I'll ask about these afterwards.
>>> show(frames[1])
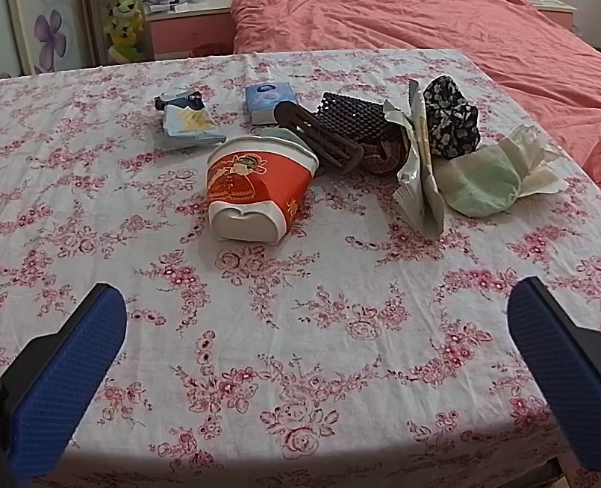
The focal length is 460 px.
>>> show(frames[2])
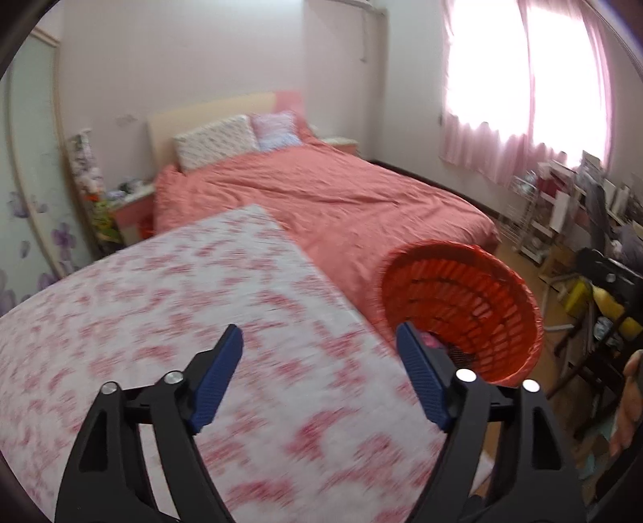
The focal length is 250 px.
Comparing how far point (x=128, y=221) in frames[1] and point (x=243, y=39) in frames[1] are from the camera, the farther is point (x=243, y=39) in frames[1].
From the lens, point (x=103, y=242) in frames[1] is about 34.2 cm away.
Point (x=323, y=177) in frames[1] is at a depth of 40.7 cm.
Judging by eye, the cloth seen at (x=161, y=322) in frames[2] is 26.6 cm from the camera.
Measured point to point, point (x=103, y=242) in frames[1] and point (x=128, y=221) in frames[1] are 3.1 cm apart.
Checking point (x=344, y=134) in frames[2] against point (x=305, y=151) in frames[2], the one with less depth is point (x=305, y=151) in frames[2].
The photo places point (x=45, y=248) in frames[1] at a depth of 33.5 cm.
